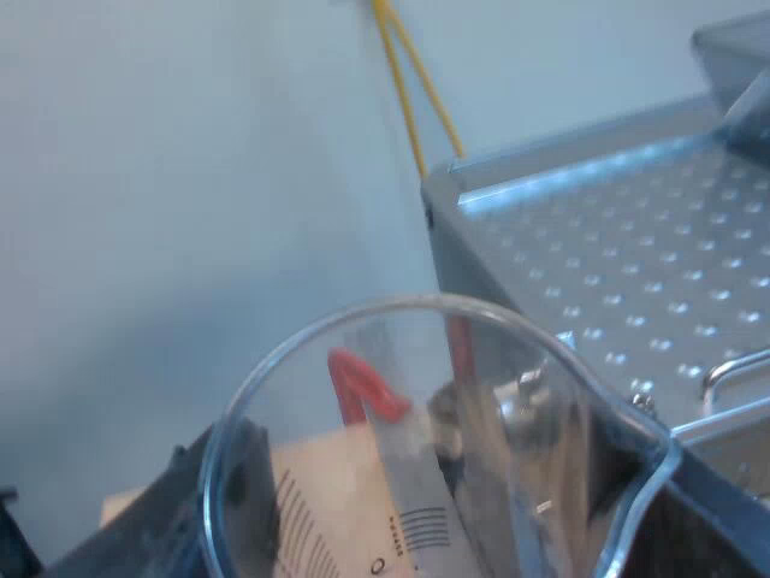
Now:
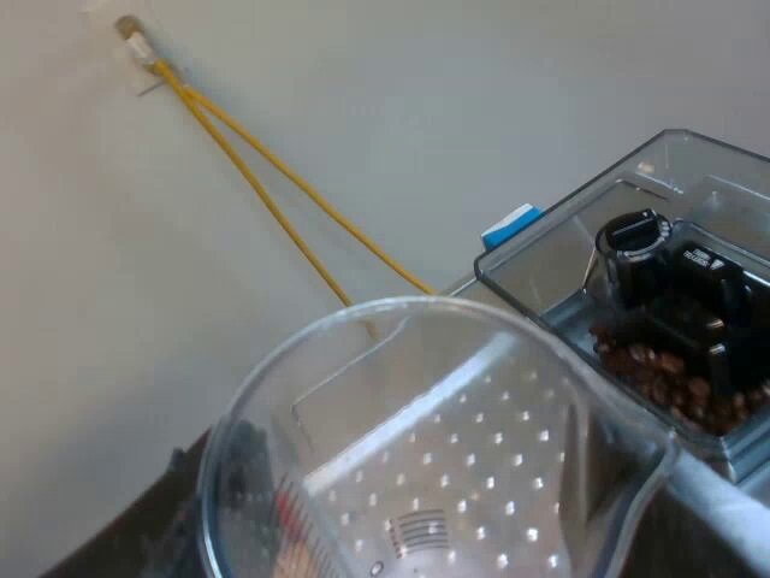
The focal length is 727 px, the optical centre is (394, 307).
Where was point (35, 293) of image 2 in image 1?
[173, 151]
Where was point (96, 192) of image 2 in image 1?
[258, 74]
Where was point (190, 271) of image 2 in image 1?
[311, 180]
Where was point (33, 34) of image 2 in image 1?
out of view
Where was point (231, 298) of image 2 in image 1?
[338, 220]
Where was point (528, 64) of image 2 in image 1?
[679, 88]
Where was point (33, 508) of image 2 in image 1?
[94, 360]
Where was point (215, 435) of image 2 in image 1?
on the gripper
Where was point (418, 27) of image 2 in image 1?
[589, 18]
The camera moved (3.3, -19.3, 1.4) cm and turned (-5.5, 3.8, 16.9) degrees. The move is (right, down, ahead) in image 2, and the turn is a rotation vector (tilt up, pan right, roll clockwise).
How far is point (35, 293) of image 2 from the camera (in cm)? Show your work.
Same point in image 1: (173, 151)
Lens distortion: small
Without the rotation = (173, 151) rotated by (5.5, -3.8, -16.9) degrees = (66, 155)
Disparity in y = 155 − 293 = -138 px
Pixels from centre = 155 − 307 = -152 px
Depth = (focal length × move down − pixels from centre × move ahead) ÷ disparity = (727 × (-19.3) − (-152) × 1.4) ÷ (-138) = (-14031.1 − (-212.8)) ÷ (-138) = -13818.3 ÷ (-138) = 100.1 cm
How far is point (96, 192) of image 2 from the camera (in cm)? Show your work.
Same point in image 1: (258, 74)
Lens distortion: small
Without the rotation = (258, 74) rotated by (5.5, -3.8, -16.9) degrees = (126, 51)
Disparity in y = 51 − 192 = -141 px
Pixels from centre = 51 − 307 = -256 px
Depth = (focal length × move down − pixels from centre × move ahead) ÷ disparity = (727 × (-19.3) − (-256) × 1.4) ÷ (-141) = (-14031.1 − (-358.4)) ÷ (-141) = -13672.7 ÷ (-141) = 97.0 cm
